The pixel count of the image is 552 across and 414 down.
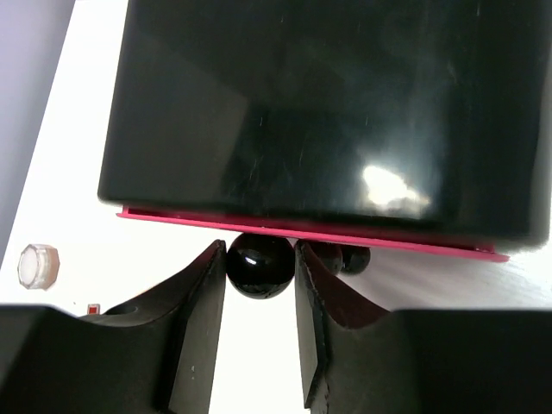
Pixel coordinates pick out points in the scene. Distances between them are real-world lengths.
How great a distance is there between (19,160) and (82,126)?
0.198m

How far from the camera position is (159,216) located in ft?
0.475

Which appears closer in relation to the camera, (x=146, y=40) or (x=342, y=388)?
(x=342, y=388)

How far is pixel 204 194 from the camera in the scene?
0.126 m

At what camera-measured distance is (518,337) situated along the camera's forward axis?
3.3 cm

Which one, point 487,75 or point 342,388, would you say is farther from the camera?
point 487,75

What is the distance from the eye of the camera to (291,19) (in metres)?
0.115

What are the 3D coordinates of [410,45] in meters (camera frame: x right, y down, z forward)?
(0.038, -0.047, 0.095)

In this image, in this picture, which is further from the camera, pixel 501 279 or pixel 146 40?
pixel 501 279

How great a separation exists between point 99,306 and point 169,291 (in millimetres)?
427

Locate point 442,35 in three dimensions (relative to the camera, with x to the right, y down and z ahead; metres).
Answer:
(0.045, -0.048, 0.091)

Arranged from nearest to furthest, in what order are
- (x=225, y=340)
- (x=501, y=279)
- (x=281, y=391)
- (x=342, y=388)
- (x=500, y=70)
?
(x=342, y=388), (x=500, y=70), (x=501, y=279), (x=281, y=391), (x=225, y=340)

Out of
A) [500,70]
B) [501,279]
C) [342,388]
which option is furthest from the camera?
[501,279]

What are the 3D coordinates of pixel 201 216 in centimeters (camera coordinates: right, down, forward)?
(-2.9, 0.2, 13.1)

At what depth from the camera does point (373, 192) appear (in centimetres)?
9.7

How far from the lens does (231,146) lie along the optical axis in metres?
0.122

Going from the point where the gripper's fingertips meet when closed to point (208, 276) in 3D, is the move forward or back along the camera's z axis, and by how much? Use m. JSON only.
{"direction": "back", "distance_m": 0.046}

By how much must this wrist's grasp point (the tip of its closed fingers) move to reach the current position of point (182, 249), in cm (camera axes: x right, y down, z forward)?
(-10.0, 2.6, 23.3)

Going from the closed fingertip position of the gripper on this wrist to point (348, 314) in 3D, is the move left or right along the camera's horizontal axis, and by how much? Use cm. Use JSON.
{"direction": "right", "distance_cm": 2.2}

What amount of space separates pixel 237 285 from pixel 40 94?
67.7 centimetres

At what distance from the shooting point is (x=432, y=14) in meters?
0.092

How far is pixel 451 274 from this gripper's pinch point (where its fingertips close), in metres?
0.165

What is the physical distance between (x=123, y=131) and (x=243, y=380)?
0.260m

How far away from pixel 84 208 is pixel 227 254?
44.0 centimetres

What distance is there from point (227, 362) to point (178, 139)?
265 millimetres

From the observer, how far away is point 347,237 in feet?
0.374

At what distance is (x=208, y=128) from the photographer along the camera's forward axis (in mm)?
129
